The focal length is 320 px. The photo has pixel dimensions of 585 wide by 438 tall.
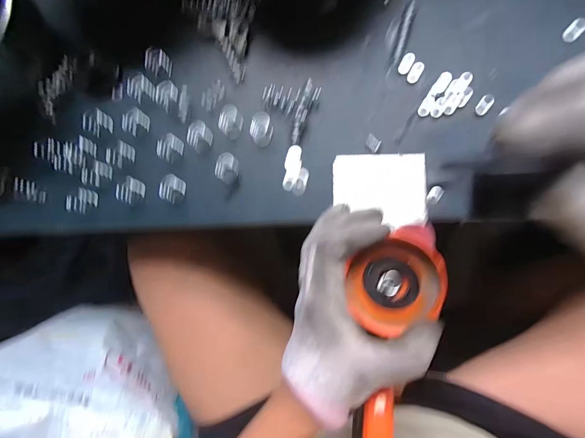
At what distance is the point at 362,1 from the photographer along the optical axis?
0.298m

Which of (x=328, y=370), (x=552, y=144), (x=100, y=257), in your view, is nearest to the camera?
(x=552, y=144)

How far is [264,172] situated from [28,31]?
9.62 inches

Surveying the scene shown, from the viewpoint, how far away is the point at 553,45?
10.76 inches

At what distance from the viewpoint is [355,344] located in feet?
0.655

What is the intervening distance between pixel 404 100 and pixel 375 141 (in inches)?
1.87

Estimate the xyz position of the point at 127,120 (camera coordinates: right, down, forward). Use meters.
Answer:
(-0.153, -0.091, 0.299)

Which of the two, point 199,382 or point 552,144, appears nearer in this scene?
point 552,144

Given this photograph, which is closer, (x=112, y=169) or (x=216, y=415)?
(x=112, y=169)

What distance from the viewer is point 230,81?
306mm

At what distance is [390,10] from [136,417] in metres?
0.470

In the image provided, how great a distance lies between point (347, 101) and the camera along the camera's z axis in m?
0.285

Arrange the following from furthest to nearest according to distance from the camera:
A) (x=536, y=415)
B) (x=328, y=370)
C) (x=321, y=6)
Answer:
(x=536, y=415) → (x=321, y=6) → (x=328, y=370)

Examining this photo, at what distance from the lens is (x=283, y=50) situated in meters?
0.304

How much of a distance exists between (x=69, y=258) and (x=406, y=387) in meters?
0.744

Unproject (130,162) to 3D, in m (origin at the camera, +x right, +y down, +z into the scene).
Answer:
(-0.153, -0.054, 0.303)

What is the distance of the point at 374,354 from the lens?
7.61 inches

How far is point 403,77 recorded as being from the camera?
285 mm

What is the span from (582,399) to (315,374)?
0.998 feet

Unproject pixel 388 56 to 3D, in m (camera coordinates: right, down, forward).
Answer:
(0.088, -0.148, 0.289)

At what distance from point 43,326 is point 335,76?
433 mm

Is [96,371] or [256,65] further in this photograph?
[96,371]

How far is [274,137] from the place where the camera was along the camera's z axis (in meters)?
0.290
